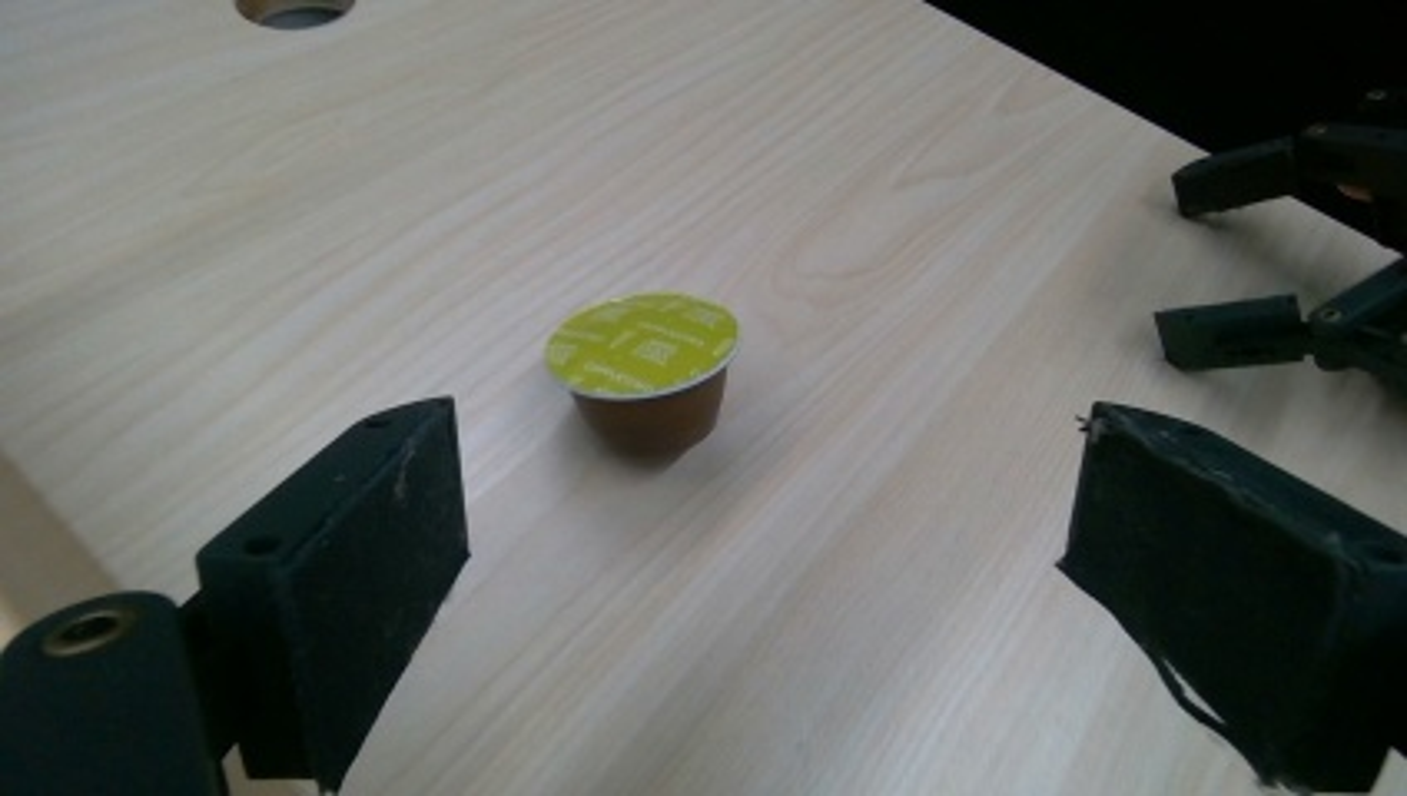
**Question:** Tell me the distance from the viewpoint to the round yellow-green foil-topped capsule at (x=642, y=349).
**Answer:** 19.4 centimetres.

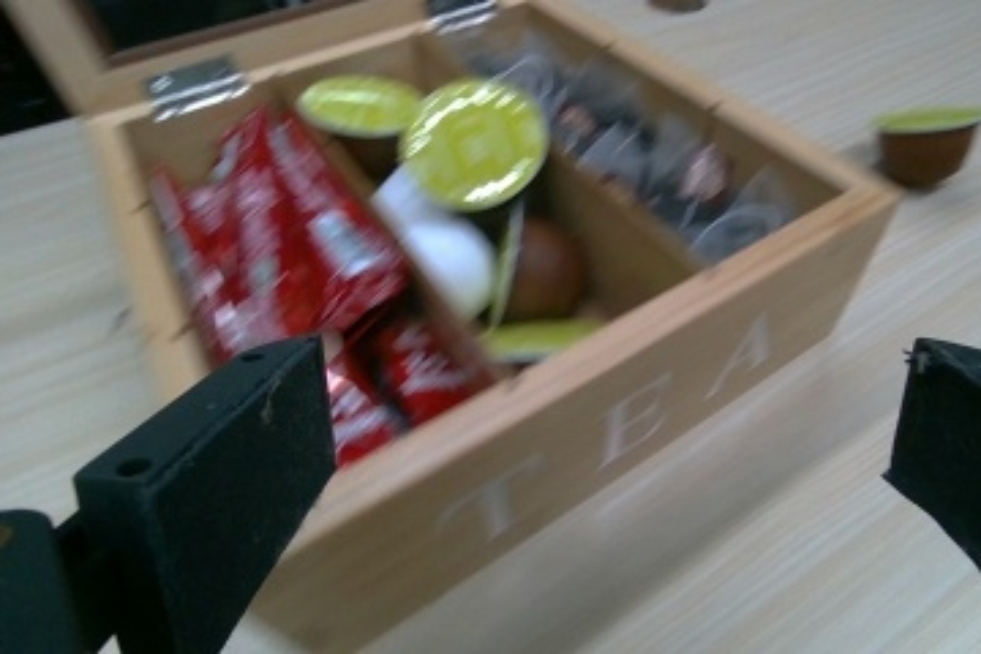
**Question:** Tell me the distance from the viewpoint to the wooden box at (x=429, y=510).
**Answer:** 15.0 centimetres.

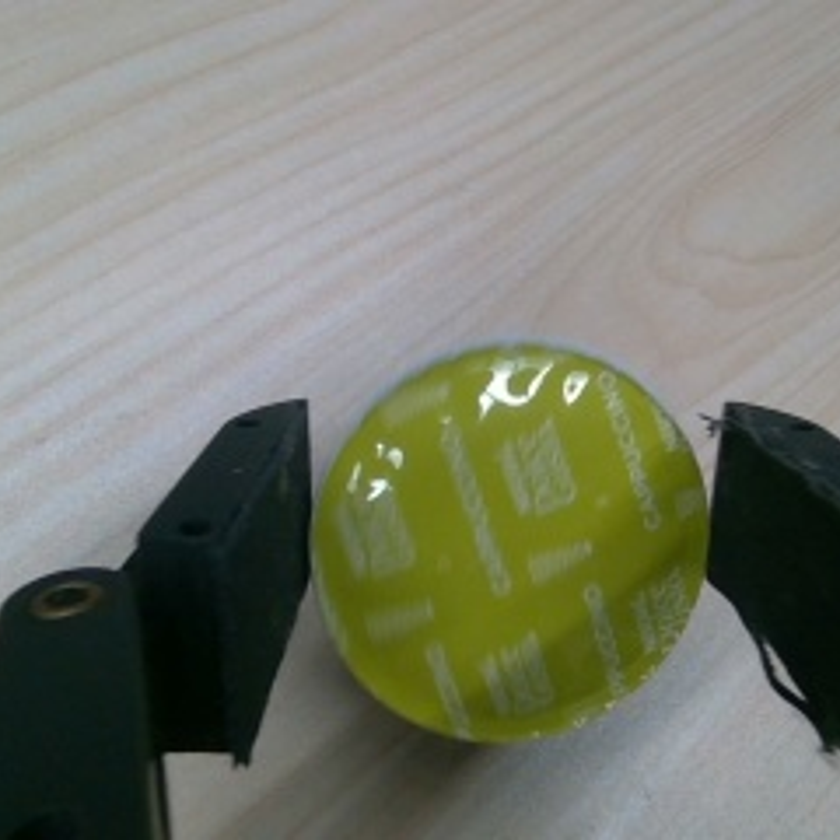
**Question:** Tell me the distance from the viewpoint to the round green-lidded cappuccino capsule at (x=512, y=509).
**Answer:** 8.7 centimetres.

